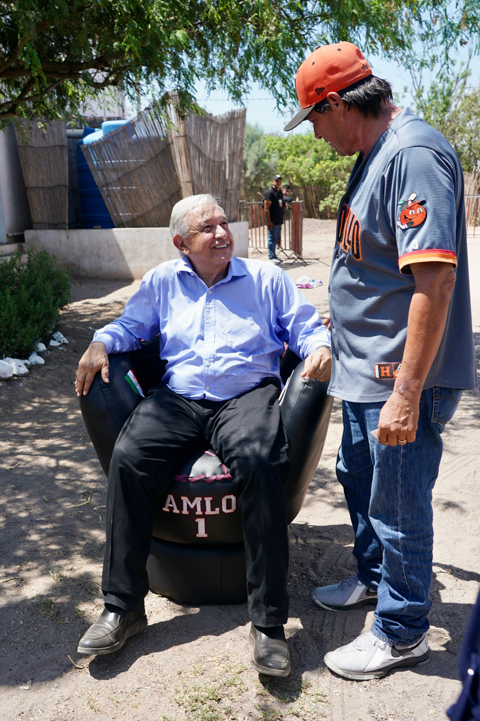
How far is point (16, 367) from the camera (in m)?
5.46
